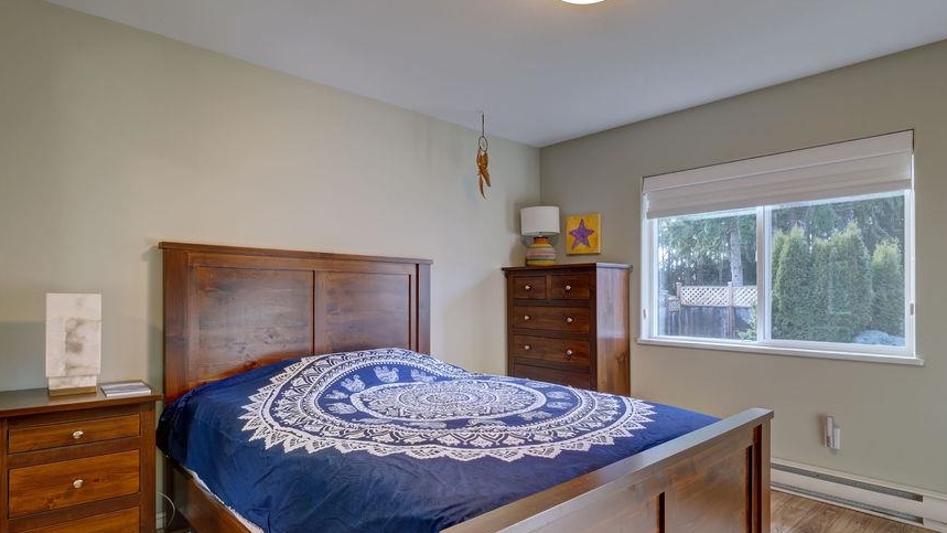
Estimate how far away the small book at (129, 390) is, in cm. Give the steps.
Edges: (100, 391), (150, 387)
Actual size ≈ 21.7 cm
Size in pixels = √((150 − 100)² + (391 − 387)²) = 50 px
Focal length ≈ 520 px
Distance from the camera = focal length × actual size ÷ size in pixels = 520 × 21.7 ÷ 50 = 225.7 cm
